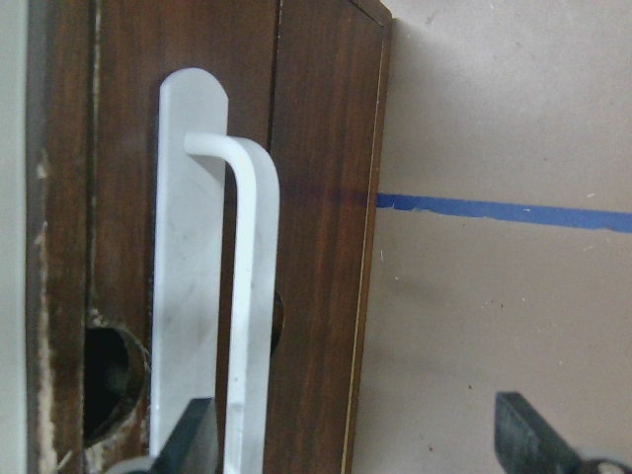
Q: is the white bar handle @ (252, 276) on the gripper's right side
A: no
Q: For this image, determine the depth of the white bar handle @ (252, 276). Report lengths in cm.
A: 14.1 centimetres
